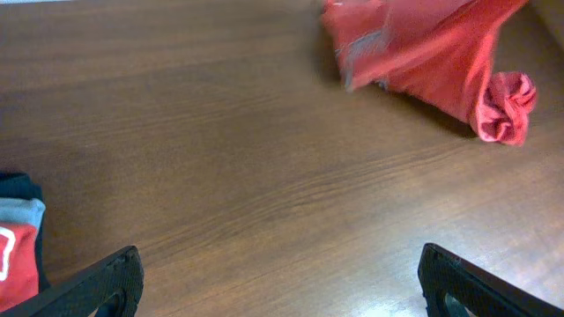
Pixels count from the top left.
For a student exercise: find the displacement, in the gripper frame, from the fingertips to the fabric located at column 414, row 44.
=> Right by 202 millimetres, up by 38 millimetres, forward by 399 millimetres
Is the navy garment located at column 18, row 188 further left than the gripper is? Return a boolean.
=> True
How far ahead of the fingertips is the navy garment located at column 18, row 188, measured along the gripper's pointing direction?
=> 196 millimetres
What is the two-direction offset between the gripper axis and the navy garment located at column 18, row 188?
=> Left by 292 millimetres, down by 96 millimetres
